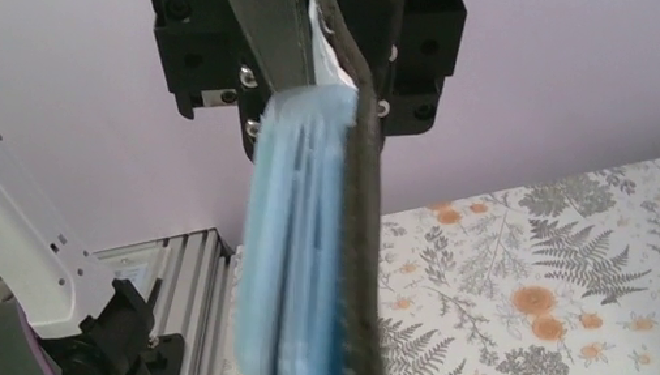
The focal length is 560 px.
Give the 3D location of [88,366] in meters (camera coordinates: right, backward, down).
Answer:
(-0.196, -0.433, 0.144)

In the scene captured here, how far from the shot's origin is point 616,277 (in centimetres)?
56.6

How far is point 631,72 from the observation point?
714 mm

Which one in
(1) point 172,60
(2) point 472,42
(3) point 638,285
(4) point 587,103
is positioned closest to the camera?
(1) point 172,60

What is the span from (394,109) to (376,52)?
5.0 cm

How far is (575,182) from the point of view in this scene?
720mm

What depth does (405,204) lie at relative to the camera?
31.19 inches

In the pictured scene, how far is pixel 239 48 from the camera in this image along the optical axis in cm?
16.3

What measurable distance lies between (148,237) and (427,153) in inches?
16.28

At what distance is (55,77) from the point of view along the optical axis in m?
0.681

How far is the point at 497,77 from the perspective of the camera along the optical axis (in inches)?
27.92

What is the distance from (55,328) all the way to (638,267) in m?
0.550

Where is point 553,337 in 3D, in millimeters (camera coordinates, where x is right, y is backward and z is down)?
(208, -518, 140)

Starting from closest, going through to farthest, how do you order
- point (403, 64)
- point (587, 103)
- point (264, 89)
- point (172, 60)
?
point (264, 89) < point (172, 60) < point (403, 64) < point (587, 103)

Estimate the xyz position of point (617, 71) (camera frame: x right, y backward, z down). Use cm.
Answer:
(35.1, -71.2, -14.0)

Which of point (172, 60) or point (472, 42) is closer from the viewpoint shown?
point (172, 60)

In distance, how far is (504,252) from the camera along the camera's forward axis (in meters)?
0.635

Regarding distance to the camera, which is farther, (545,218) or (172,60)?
(545,218)

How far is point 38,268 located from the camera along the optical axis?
40.4 cm

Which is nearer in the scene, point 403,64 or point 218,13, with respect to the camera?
point 218,13

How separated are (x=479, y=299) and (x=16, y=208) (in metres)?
0.436

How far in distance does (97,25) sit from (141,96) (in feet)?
0.304

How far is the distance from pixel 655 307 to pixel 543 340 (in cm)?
11.0
